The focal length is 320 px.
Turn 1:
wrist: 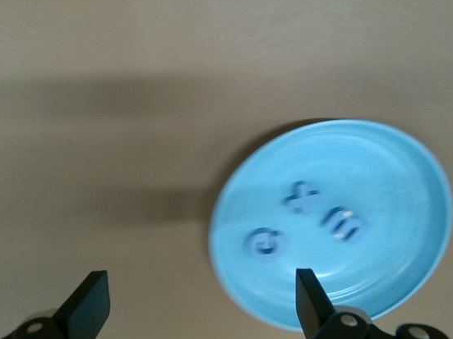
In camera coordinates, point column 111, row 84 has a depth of 24 cm.
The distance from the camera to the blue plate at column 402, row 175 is 27 cm.
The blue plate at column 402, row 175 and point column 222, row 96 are 16 cm apart.
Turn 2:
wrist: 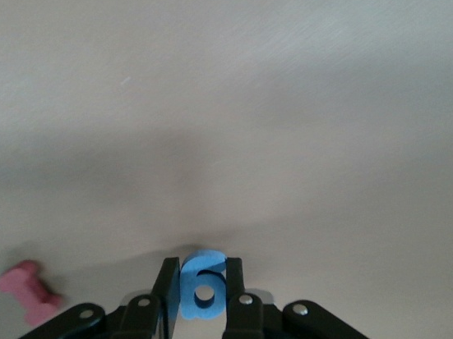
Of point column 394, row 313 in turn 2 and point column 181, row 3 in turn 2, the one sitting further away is point column 394, row 313 in turn 2.
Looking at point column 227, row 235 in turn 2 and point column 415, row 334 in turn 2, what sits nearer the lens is point column 227, row 235 in turn 2.
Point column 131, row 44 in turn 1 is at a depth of 23 cm.
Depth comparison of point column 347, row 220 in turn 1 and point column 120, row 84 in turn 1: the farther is point column 347, row 220 in turn 1.
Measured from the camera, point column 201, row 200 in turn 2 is 17 cm away.
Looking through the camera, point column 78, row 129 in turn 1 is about 25 cm away.
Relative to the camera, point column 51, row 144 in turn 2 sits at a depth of 16 cm.
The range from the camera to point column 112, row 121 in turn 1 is 25 cm.
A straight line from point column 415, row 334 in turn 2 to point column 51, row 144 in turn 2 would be 24 cm long.
